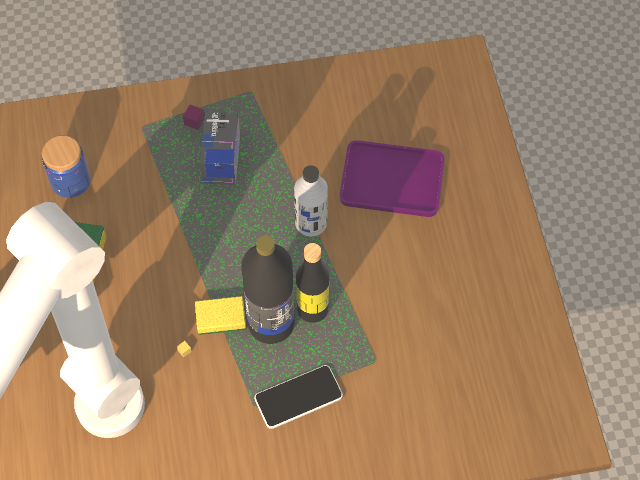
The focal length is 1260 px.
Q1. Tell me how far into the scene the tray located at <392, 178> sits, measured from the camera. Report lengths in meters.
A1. 2.52 m

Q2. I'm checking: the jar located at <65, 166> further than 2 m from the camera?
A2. yes

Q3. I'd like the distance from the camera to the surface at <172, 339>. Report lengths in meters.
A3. 2.35 m

